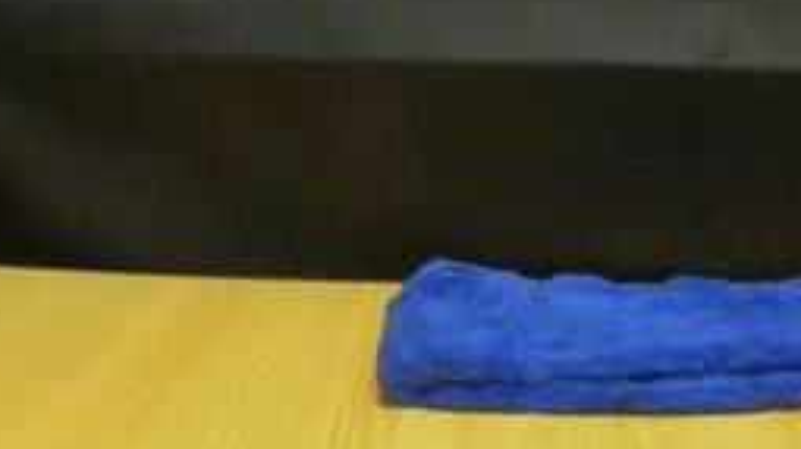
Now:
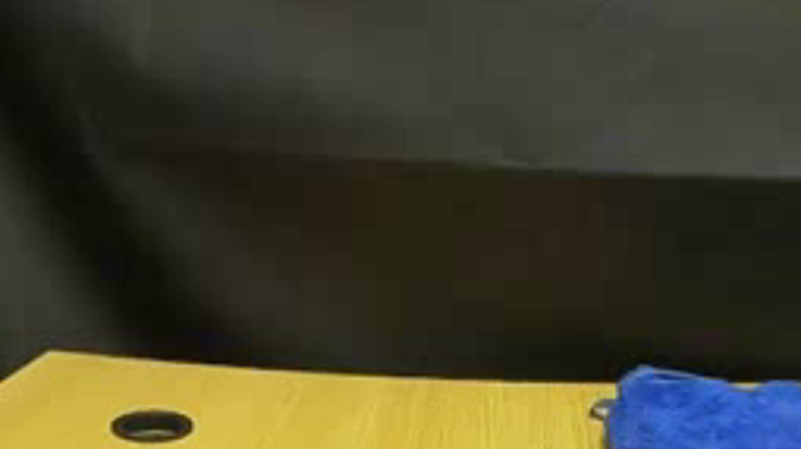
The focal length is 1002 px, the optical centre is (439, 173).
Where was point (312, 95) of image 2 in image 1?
[120, 0]
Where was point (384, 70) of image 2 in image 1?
out of view
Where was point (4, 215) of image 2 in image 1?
out of view
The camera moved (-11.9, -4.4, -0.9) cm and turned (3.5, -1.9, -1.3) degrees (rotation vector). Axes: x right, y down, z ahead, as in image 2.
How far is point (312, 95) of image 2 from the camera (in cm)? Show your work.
In image 1: (120, 0)
Lens distortion: too large to triangulate
Depth ≈ 75.0 cm
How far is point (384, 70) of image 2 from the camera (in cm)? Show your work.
In image 1: out of view, so can't triangulate
Depth ≈ 74.4 cm
